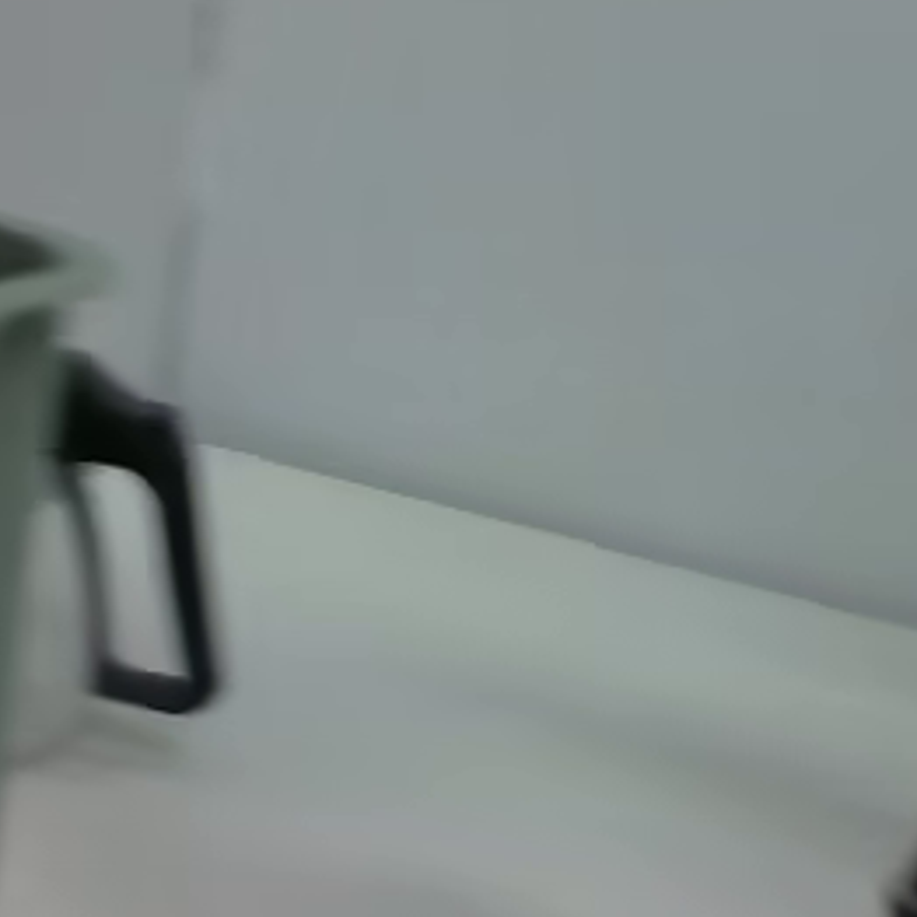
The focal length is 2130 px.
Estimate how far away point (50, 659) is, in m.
0.63
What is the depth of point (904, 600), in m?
0.92
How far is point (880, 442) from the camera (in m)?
0.91
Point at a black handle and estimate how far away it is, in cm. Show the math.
Position in the image: (110, 428)
Endpoints: (114, 380), (158, 713)
Size in pixels = √((158 − 114)² + (713 − 380)²) = 336 px
Actual size ≈ 10.2 cm
Depth = focal length × actual size ÷ size in pixels = 2130 × 10.2 ÷ 336 = 64.7 cm
